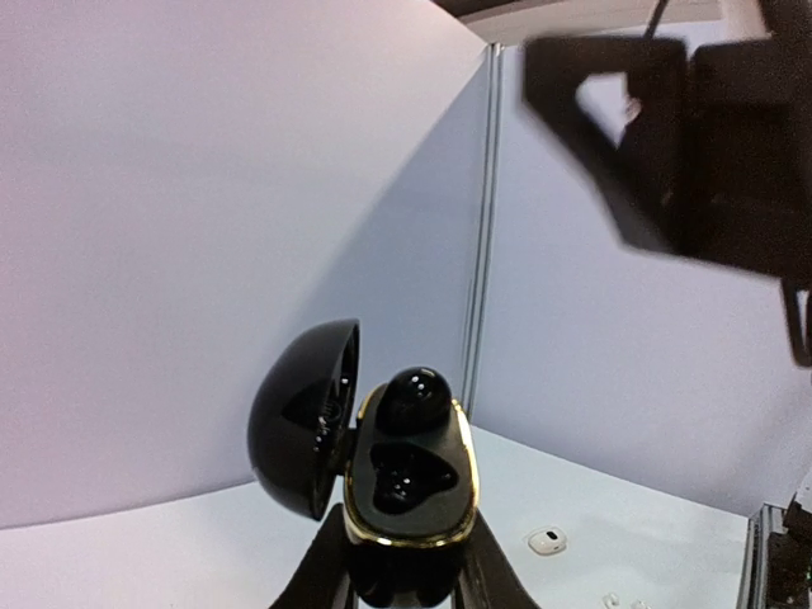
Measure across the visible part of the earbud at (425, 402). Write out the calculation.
Actual span ≈ 1.4 cm
Edges: (381, 402), (451, 402)
Apparent span = 451 − 381 = 70 px
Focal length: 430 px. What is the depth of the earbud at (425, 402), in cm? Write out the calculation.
Distance = focal length × actual span ÷ apparent span = 430 × 1.4 ÷ 70 = 8.6 cm
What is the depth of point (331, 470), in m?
0.07
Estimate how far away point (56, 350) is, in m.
0.42
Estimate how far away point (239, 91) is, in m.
0.54
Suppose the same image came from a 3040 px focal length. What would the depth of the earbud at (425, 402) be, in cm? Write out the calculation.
Distance = focal length × actual span ÷ apparent span = 3040 × 1.4 ÷ 70 = 60.8 cm
